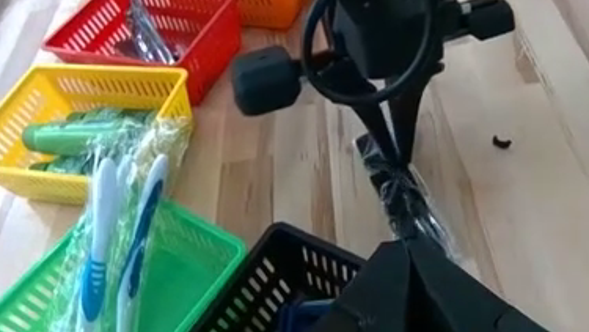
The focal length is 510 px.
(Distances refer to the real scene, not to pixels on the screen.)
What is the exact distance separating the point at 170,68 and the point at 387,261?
1.200 feet

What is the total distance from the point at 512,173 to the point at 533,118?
0.189 feet

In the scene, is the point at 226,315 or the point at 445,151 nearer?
the point at 226,315

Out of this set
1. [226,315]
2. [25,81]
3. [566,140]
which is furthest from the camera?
[25,81]

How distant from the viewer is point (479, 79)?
0.421 meters

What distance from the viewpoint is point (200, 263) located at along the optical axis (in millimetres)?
354

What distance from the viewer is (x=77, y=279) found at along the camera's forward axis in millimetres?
305

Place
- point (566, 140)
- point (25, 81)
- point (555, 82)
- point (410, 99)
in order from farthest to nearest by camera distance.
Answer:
point (25, 81), point (555, 82), point (566, 140), point (410, 99)

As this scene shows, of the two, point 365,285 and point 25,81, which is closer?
point 365,285

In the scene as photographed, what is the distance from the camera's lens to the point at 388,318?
69 mm

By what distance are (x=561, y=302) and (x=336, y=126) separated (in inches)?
8.64

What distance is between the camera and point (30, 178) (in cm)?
39.4

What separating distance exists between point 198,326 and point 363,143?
0.608 ft

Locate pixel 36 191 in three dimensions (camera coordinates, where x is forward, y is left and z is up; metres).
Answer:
(0.422, 0.199, -0.020)

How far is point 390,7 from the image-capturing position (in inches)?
10.12

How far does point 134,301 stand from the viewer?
0.303 meters

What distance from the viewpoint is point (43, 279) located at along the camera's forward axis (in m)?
0.328

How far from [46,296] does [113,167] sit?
0.094 meters

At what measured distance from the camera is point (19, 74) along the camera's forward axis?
1.924ft

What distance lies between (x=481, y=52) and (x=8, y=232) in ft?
1.391

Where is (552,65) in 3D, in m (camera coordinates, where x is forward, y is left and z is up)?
(0.411, -0.219, 0.086)

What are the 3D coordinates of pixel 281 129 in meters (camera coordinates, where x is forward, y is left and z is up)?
(0.438, 0.009, 0.030)

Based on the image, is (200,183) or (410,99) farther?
(200,183)
